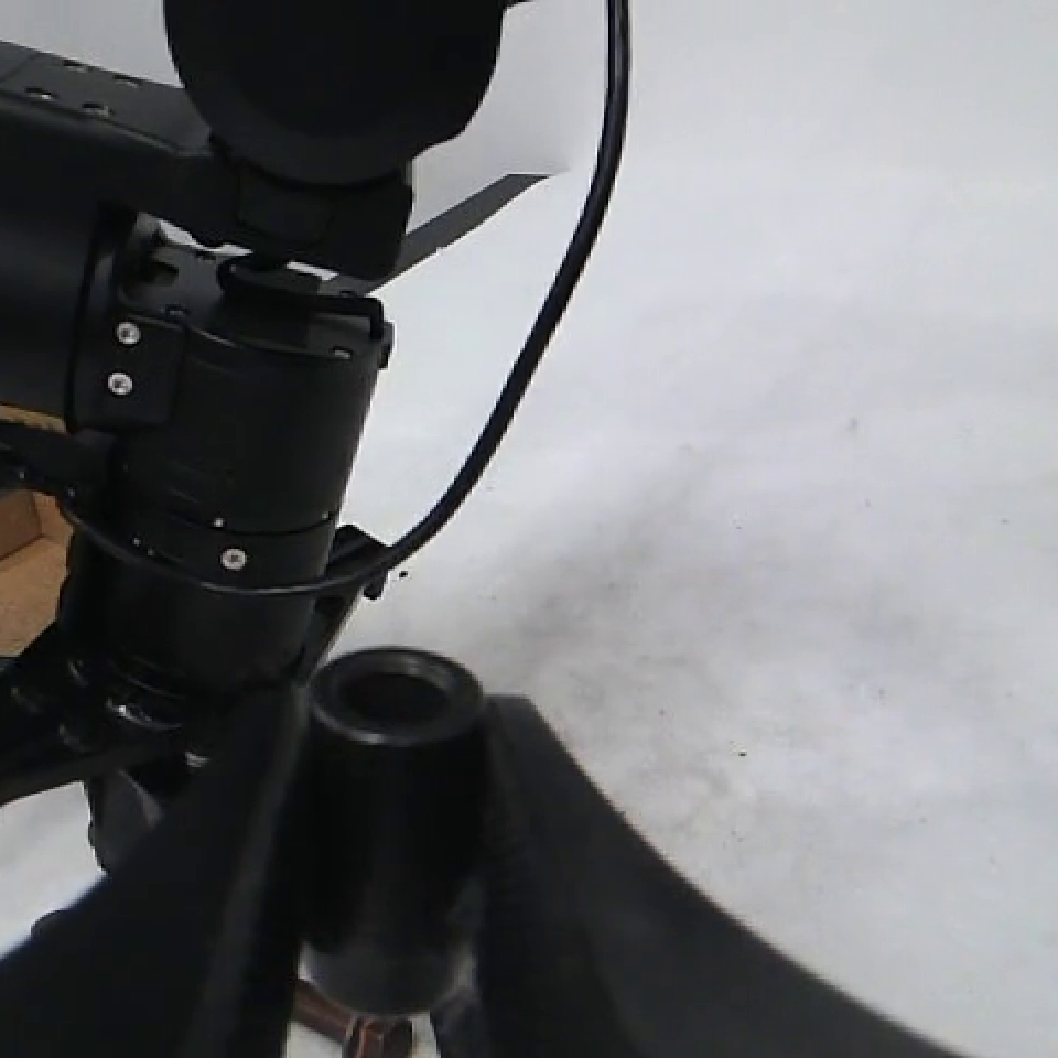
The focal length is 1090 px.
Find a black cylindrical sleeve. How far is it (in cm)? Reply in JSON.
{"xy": [391, 763], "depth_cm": 10.1}
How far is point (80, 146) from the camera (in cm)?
21.5
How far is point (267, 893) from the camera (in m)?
0.082
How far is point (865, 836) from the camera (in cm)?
29.8
